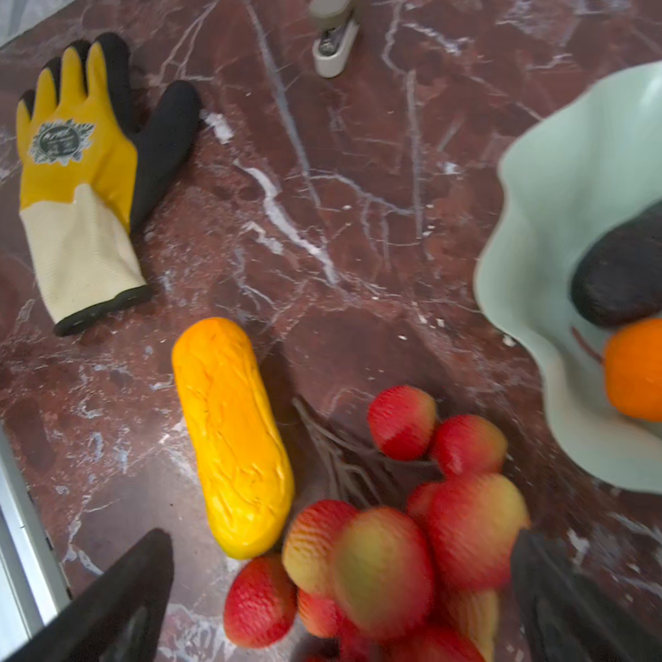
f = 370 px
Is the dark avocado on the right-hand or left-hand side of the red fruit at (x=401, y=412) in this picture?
right

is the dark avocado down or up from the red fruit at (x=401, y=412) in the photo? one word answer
up

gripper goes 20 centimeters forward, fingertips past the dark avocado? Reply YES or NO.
YES

